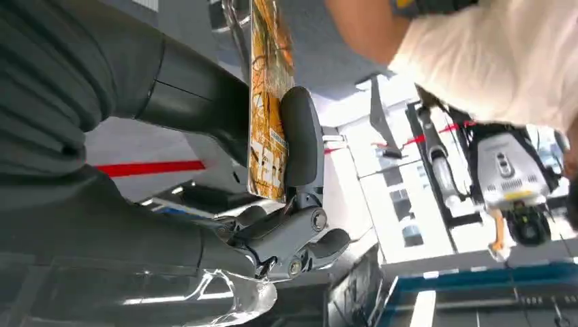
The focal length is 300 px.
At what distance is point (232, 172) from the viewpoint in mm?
1117

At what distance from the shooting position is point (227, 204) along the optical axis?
1026 millimetres

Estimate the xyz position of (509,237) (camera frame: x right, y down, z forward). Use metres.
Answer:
(1.315, 0.430, 1.745)

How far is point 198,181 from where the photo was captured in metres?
1.12

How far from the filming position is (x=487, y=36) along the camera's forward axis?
1.864 ft

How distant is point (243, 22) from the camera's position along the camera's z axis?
1.68 meters

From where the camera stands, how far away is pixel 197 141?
3.752 feet

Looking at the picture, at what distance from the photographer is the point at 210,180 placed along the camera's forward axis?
1122 mm

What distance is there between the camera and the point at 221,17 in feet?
5.61

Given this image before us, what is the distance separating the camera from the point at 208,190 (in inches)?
42.81
